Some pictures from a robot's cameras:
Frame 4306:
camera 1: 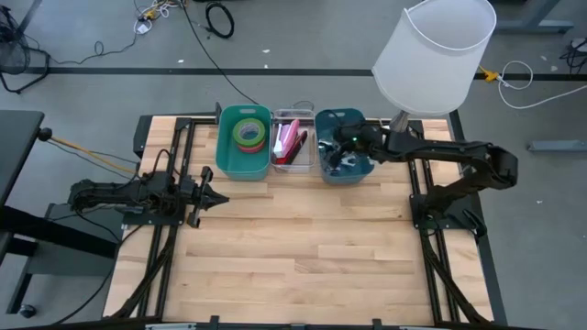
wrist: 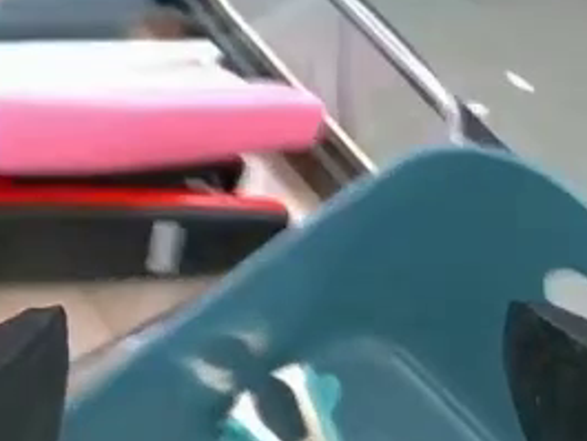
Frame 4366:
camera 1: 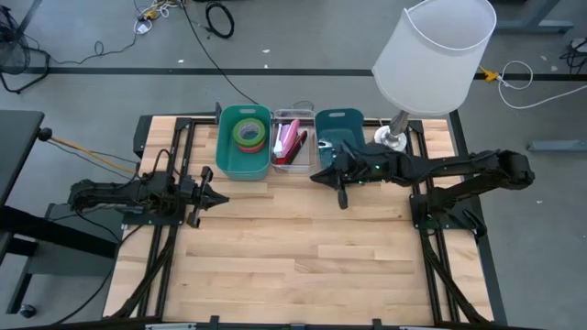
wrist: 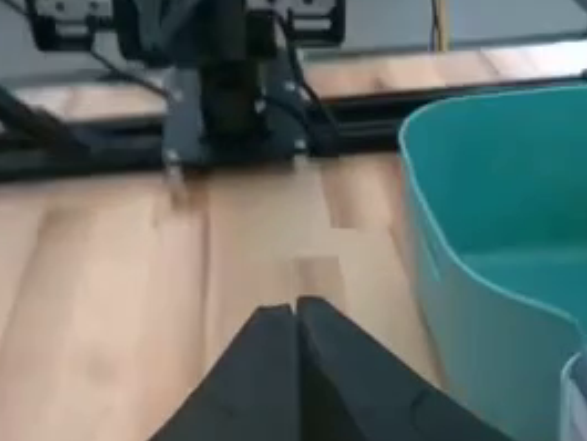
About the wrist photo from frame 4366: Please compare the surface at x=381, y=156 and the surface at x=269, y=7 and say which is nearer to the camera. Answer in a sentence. The surface at x=269, y=7 is nearer the lens.
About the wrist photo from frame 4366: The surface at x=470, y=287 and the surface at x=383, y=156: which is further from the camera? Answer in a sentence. The surface at x=383, y=156 sits farther back.
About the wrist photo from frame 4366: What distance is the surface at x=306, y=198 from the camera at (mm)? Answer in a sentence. It's roughly 579 mm from the lens.
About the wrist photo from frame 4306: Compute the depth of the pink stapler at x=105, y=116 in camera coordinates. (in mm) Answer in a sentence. I'd estimate 265 mm.
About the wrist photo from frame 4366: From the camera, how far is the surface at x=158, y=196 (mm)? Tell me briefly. 589 mm or so.
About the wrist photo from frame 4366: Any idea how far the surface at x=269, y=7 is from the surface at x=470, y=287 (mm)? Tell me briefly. Around 191 mm.
